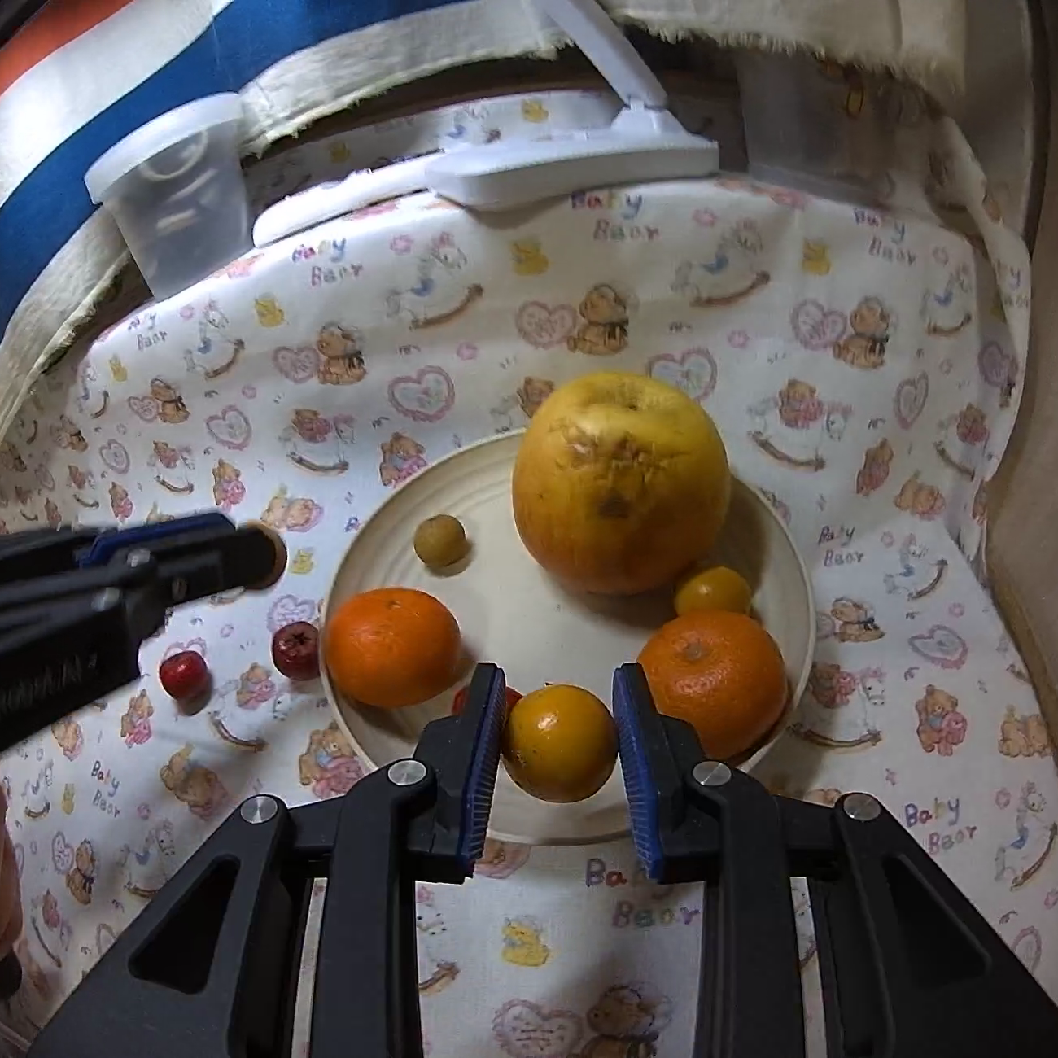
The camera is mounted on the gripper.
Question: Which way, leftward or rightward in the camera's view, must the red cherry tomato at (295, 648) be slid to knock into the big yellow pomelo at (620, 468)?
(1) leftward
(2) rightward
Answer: 2

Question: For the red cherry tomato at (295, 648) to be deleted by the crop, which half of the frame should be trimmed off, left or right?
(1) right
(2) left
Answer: 2

